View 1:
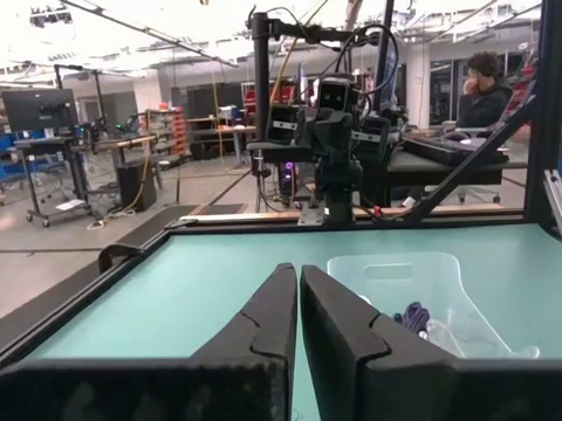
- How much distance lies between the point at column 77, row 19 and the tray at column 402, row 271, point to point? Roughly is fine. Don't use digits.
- Twenty feet
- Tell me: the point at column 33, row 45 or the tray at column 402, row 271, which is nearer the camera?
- The tray at column 402, row 271
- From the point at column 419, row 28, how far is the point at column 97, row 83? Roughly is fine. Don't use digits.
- Fourteen feet
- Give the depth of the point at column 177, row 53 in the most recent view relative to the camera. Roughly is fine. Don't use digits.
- Eighteen feet
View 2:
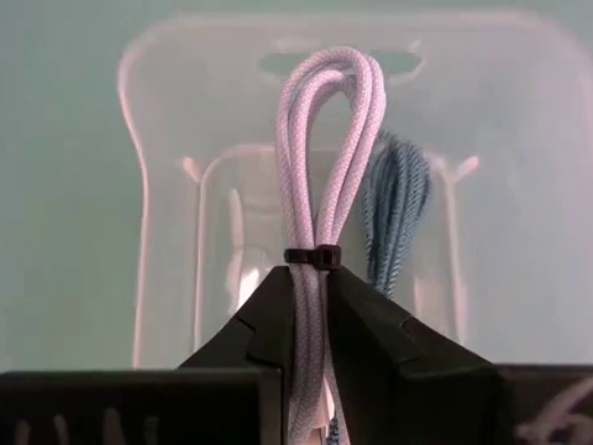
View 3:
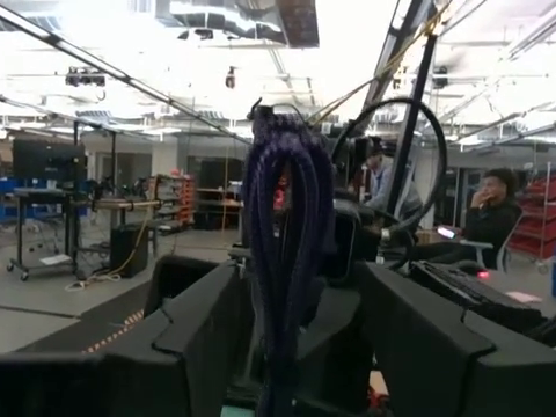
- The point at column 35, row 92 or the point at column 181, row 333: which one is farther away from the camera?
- The point at column 35, row 92
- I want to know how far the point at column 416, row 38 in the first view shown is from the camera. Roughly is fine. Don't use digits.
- Fifteen feet
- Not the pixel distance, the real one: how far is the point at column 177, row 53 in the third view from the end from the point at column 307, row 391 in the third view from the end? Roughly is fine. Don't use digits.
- Nineteen feet
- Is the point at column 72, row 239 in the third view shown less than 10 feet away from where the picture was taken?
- No
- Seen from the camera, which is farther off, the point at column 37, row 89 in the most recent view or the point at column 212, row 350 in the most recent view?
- The point at column 37, row 89 in the most recent view
